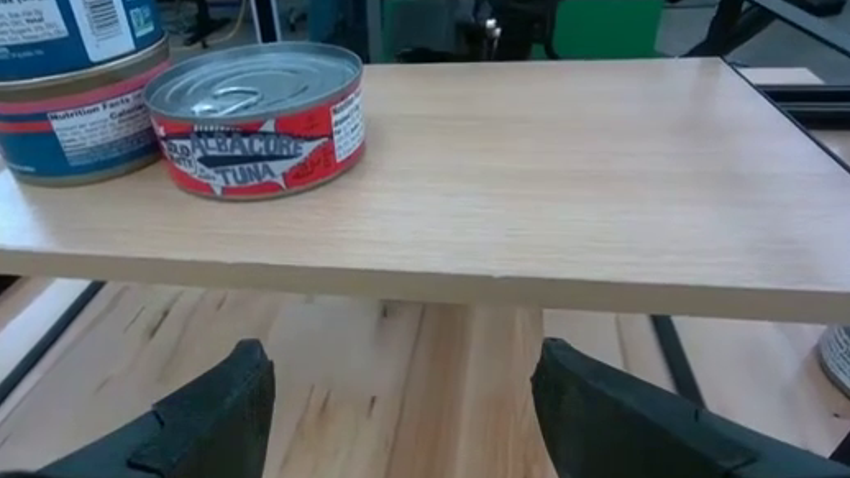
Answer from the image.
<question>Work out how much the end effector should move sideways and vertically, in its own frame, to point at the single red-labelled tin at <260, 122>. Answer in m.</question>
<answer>Left by 0.039 m / up by 0.044 m.</answer>
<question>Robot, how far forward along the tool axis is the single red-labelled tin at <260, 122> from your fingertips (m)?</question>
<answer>0.072 m.</answer>
